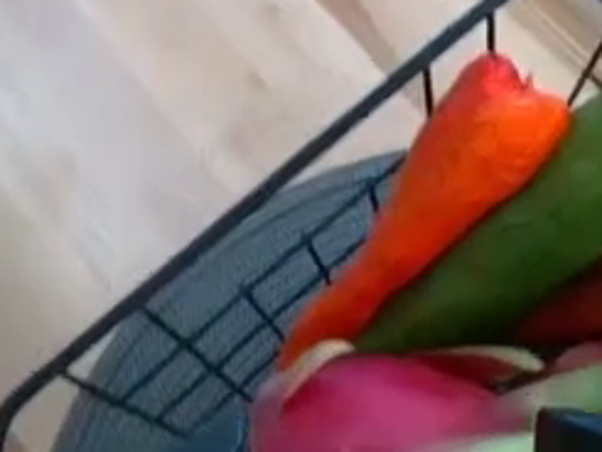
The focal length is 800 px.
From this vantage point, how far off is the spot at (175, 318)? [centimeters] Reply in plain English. Measured from the camera, the spot at (175, 318) is 34.0 cm away.
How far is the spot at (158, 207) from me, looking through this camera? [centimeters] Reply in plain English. The spot at (158, 207) lies at roughly 36.0 cm from the camera.
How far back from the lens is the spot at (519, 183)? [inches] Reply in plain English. Along the camera's viewing axis, the spot at (519, 183) is 9.0 in out.
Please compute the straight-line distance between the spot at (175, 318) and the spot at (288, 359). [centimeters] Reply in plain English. The segment joining the spot at (175, 318) and the spot at (288, 359) has a length of 9.0 cm.
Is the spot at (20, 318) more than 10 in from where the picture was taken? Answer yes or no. yes
